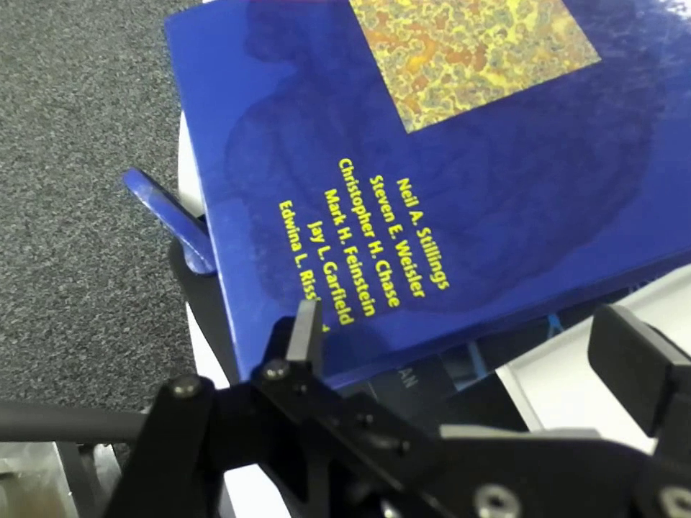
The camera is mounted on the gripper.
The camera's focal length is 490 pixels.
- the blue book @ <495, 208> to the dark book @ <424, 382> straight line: 2.8 inches
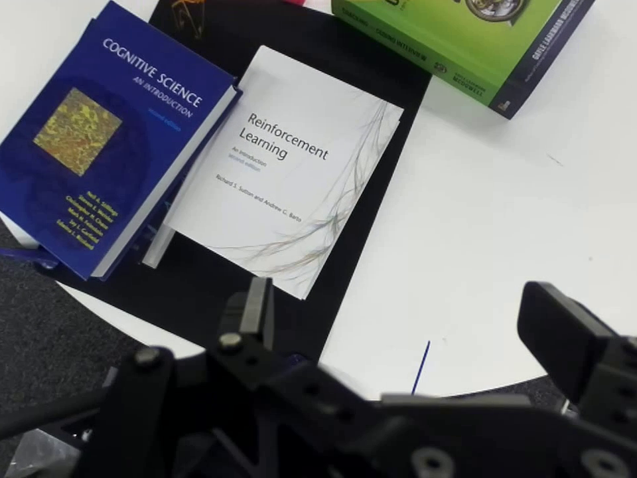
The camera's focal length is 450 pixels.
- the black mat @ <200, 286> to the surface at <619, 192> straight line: 18.8 inches
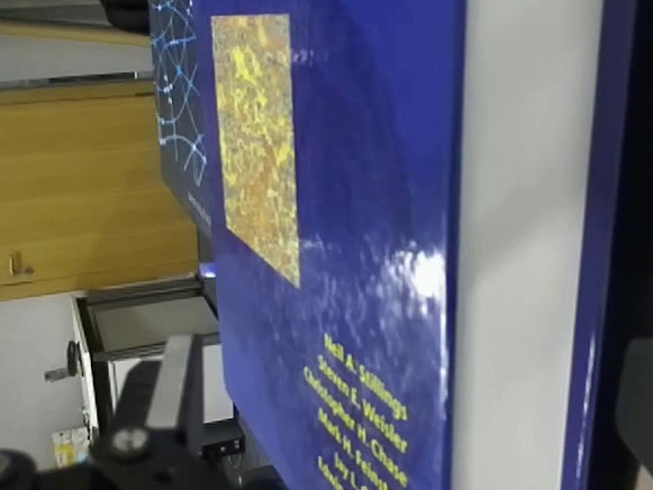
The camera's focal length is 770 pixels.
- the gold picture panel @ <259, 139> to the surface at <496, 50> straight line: 4.2 inches
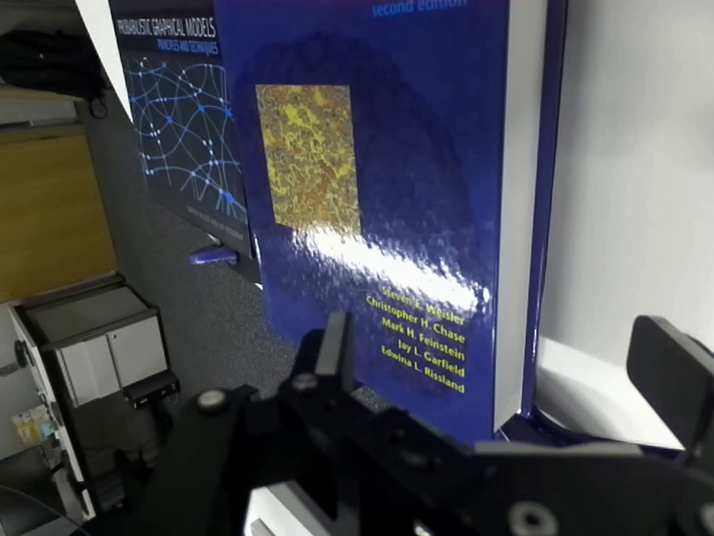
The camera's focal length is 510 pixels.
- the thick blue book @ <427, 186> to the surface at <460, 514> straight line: 5.7 inches
